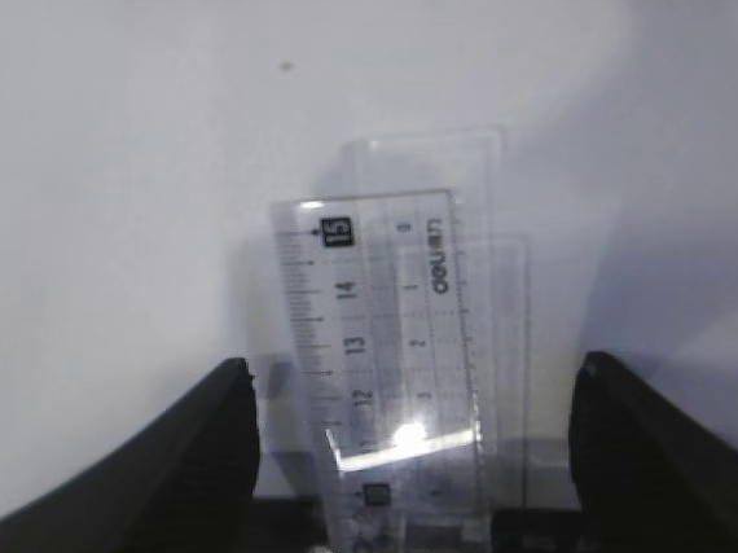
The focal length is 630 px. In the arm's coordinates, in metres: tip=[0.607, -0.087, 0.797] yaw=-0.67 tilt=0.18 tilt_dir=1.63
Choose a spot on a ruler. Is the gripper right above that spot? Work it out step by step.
Ruler: pixel (372, 264)
Spot straight below the gripper: (410, 374)
Error right in the image ≈ -0.005 m
Error up in the image ≈ 0.027 m
Image right, in the arm's axes = (cos(yaw), sin(yaw)) = (cos(-0.67), sin(-0.67)) = (0.784, -0.621)
Image up, in the arm's axes = (-sin(yaw), cos(yaw)) = (0.621, 0.784)
Move = error right · image right + error up · image up = -0.005 · (0.784, -0.621) + 0.027 · (0.621, 0.784) = (0.013, 0.024) m
Target = tip + move = (0.607, -0.087) + (0.013, 0.024) = (0.620, -0.063) m
Distance to move = √(0.013² + 0.024²) = 0.027 m
Lined up (within 0.02 m)? 0.027 ≥ 0.02, so no
